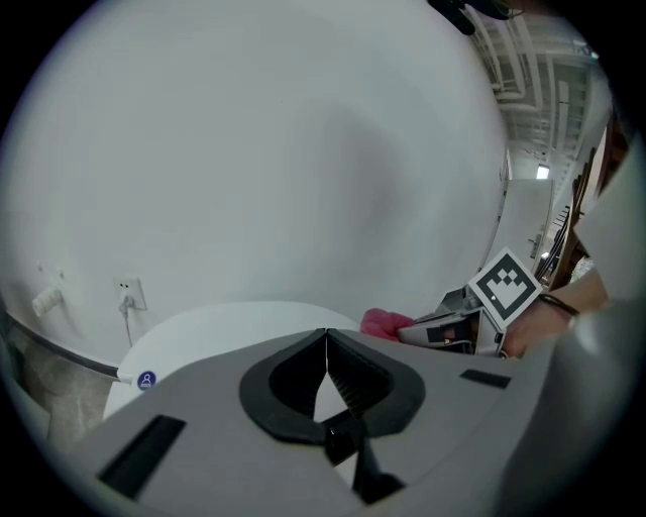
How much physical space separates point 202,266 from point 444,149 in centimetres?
84.4

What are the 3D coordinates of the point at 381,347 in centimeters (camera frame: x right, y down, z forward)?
(3.2, 5.2, 7.6)

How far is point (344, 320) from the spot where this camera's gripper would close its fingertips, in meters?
0.16

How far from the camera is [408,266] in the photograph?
0.51 m

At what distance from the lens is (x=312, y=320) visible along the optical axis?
23.3 centimetres

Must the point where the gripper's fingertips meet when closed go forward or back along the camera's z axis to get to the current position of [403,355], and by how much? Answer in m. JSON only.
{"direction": "back", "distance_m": 0.044}

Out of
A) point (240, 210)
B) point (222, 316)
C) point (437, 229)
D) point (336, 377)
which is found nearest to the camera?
point (336, 377)

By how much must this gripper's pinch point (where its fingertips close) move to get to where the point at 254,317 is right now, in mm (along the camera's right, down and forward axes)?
(-110, 35, 92)

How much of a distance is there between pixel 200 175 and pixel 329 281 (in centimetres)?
36.5

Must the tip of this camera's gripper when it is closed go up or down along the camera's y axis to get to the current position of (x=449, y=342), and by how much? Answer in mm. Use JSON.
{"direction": "down", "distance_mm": 53}

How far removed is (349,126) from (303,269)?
344 mm

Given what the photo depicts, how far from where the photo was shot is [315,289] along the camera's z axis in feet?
1.27

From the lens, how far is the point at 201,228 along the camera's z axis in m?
0.23

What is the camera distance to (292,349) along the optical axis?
7.4 centimetres

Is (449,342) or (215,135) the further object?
(215,135)

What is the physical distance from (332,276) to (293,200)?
0.21m

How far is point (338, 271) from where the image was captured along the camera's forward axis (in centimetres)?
40.1

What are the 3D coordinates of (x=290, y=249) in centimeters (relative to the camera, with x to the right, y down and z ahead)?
(-7.6, -1.5, 32.7)

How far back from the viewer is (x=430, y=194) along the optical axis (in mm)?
452

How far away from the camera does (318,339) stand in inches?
3.65

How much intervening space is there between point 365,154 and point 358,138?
0.04m

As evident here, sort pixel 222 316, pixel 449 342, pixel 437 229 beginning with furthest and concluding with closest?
1. pixel 437 229
2. pixel 222 316
3. pixel 449 342

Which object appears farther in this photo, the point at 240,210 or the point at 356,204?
the point at 356,204

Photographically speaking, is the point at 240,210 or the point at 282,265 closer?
the point at 240,210

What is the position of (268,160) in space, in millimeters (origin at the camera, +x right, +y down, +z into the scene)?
(-103, -178, 243)

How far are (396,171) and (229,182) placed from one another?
1.326ft

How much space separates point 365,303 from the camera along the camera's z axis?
0.48 metres
